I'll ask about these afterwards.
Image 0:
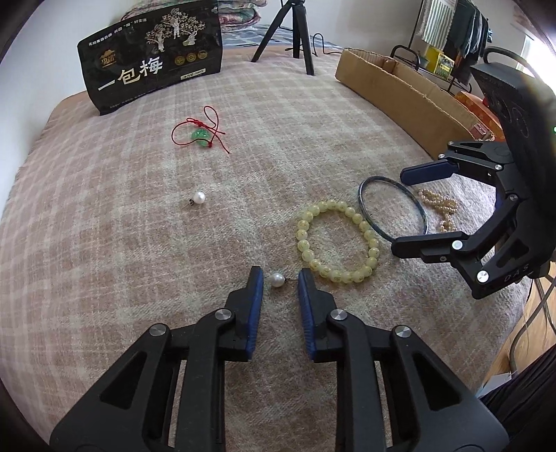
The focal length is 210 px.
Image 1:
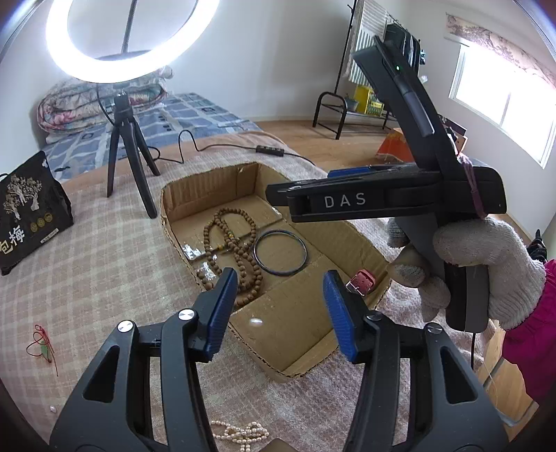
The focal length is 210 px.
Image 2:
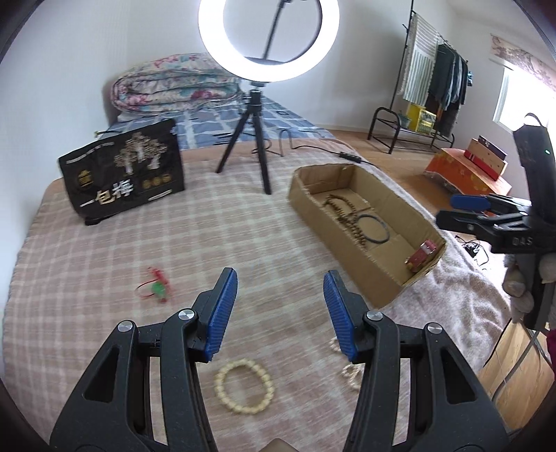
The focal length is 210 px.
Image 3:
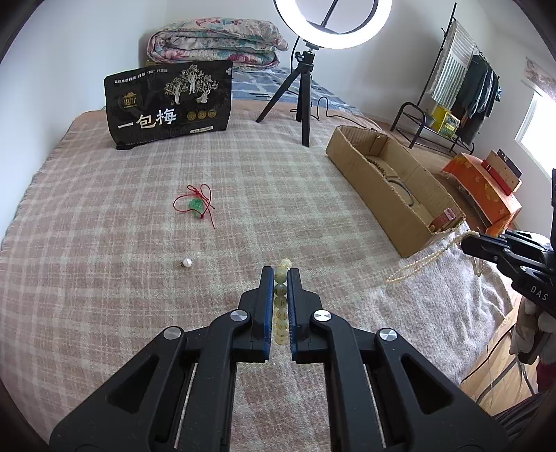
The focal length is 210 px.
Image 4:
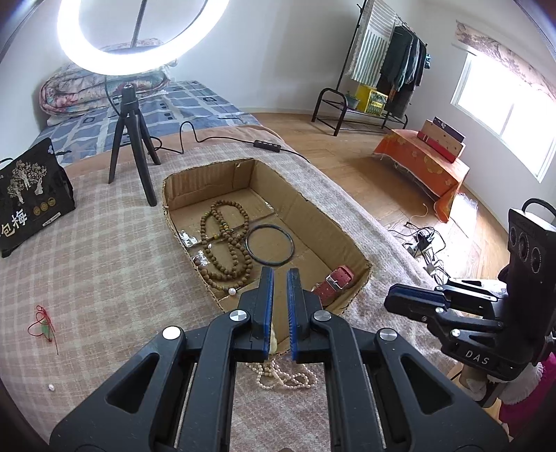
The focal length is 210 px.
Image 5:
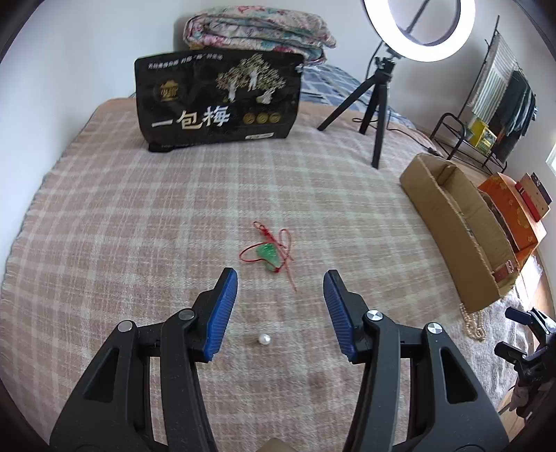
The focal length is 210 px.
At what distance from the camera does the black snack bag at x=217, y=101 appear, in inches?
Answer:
9.9 in
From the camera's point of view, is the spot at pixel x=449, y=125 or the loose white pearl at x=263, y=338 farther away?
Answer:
The spot at pixel x=449, y=125
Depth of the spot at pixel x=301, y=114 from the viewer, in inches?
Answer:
16.5 in
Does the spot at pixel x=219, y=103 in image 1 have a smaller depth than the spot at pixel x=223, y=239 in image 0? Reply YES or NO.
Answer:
NO
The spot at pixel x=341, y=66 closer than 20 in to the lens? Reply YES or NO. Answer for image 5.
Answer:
NO
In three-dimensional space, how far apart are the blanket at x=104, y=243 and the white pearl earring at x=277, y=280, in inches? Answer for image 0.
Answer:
5.1 in
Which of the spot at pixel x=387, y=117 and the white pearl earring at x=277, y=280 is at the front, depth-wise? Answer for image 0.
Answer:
The white pearl earring at x=277, y=280
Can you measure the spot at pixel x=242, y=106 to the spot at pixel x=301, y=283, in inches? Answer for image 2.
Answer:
42.3 in
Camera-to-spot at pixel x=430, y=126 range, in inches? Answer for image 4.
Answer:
52.8 in
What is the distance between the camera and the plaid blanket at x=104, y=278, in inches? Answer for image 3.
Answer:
6.3 in
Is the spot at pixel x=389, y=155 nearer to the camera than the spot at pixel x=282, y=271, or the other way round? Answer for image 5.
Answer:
The spot at pixel x=282, y=271
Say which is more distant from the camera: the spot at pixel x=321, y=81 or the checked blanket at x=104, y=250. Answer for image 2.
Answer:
The spot at pixel x=321, y=81
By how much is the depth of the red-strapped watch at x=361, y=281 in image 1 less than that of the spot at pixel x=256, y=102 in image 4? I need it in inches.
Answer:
59.1 in
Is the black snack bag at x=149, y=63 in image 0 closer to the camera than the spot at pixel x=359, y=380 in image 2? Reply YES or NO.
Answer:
NO
